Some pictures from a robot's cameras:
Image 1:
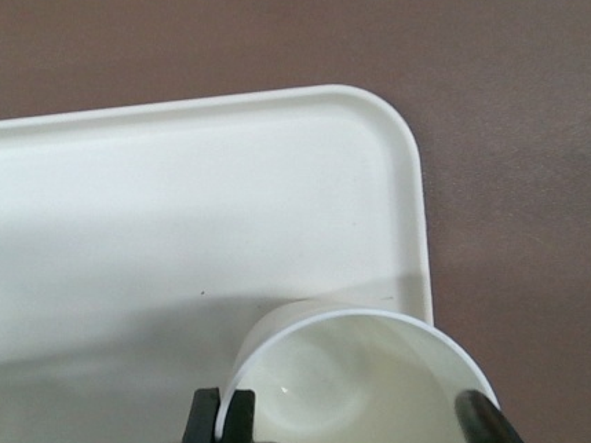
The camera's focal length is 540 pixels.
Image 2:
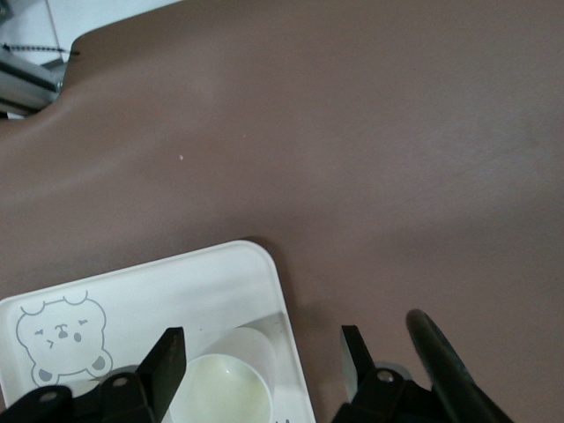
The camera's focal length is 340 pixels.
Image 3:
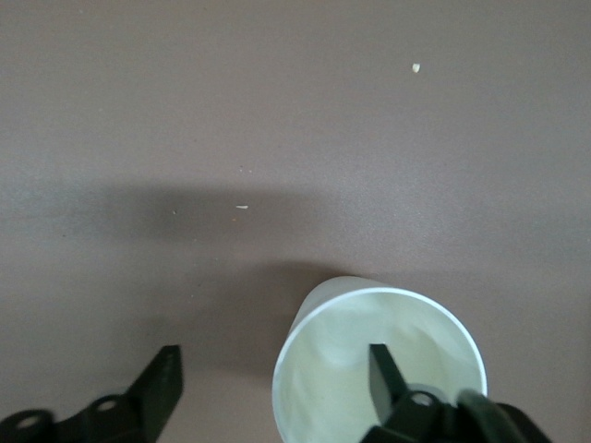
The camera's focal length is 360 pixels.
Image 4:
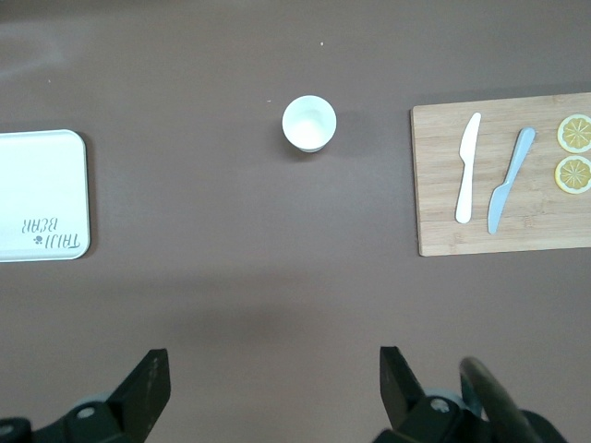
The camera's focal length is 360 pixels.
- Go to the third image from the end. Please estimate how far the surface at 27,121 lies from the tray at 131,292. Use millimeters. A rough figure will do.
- They're about 197 millimetres apart.
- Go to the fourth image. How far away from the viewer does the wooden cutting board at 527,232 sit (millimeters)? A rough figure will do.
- 555 millimetres.
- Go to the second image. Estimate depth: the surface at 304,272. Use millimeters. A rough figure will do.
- I'd say 317 millimetres.
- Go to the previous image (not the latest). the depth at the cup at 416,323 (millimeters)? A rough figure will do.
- Close to 187 millimetres.
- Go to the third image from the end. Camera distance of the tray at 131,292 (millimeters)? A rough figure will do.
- Its depth is about 330 millimetres.
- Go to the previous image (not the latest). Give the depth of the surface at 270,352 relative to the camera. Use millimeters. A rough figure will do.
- About 209 millimetres.
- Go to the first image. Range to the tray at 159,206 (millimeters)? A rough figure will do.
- Approximately 213 millimetres.
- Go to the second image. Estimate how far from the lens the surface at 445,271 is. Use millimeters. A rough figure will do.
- I'd say 301 millimetres.
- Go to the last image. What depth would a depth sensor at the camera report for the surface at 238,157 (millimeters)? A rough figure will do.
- Somewhere near 594 millimetres.
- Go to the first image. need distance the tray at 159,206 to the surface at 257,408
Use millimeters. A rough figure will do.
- That's roughly 88 millimetres.
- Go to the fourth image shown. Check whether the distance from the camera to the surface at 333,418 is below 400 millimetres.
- nope
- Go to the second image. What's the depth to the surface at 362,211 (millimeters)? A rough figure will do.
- I'd estimate 308 millimetres.
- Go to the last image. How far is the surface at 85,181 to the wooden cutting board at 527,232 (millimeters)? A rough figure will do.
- Just about 728 millimetres.
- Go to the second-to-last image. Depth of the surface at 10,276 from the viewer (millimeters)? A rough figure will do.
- About 205 millimetres.
